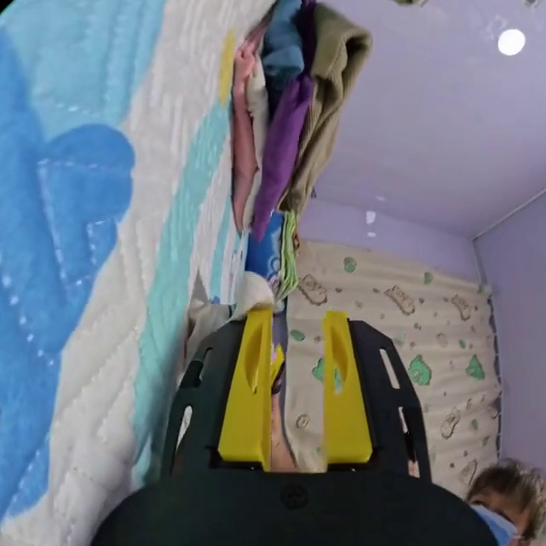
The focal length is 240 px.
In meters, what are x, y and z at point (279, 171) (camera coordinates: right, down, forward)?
(0.006, -0.128, 0.292)

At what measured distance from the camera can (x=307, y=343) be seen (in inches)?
47.30

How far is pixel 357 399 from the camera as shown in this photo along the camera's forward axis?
6.8 cm

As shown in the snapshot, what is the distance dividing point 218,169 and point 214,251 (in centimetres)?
8.3

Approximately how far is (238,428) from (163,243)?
0.089 m

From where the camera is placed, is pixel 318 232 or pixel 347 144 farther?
pixel 318 232

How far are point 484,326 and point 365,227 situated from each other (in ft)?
4.252

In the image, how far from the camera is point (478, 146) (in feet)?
3.439

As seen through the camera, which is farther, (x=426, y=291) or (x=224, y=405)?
(x=426, y=291)

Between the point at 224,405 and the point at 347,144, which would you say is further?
the point at 347,144

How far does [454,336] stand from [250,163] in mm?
1792

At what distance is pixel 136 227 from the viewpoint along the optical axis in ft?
0.272

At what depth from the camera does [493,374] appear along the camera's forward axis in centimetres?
127.8

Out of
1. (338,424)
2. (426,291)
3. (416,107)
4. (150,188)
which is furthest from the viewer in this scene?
(426,291)

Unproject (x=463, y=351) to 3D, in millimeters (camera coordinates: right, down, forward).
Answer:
(1391, 530, 1327)

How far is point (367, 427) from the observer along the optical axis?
58 millimetres

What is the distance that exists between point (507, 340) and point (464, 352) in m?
0.503

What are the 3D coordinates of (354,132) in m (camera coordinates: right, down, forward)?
(0.442, -0.829, 1.224)

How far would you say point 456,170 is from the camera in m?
1.278

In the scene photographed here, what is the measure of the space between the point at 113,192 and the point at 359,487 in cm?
10.4

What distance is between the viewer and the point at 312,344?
3.952ft

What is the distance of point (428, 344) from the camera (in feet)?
4.297

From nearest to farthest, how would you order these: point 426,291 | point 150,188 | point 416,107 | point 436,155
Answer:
point 150,188
point 416,107
point 436,155
point 426,291
